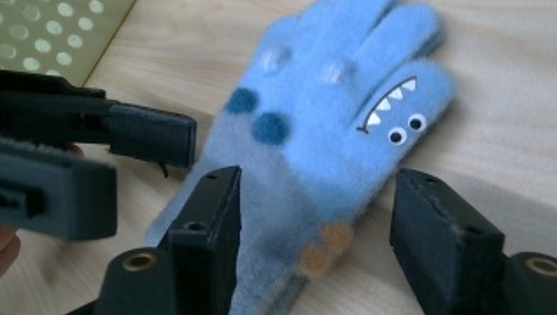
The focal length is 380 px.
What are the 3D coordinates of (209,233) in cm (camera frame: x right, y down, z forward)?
(-1.3, 1.4, 6.9)

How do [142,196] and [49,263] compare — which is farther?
[49,263]

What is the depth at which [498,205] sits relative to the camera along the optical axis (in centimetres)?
10.8

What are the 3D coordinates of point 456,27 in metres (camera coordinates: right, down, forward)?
(0.064, -0.047, 0.137)

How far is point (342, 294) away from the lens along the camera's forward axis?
123 mm

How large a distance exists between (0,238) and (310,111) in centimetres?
15.7

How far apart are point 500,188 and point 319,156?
56 millimetres

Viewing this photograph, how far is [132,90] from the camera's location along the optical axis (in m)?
0.252

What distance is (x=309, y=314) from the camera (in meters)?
0.126

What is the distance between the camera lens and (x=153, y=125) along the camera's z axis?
168 millimetres

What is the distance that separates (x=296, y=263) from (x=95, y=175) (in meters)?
0.066

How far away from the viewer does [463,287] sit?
69 millimetres

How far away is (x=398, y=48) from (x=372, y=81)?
0.049 ft

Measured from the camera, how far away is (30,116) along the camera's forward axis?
0.166m

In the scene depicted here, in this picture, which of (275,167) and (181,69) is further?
(181,69)

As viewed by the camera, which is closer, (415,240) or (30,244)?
(415,240)

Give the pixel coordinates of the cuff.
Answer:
[330, 146]

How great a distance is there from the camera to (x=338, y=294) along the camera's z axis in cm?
12.3
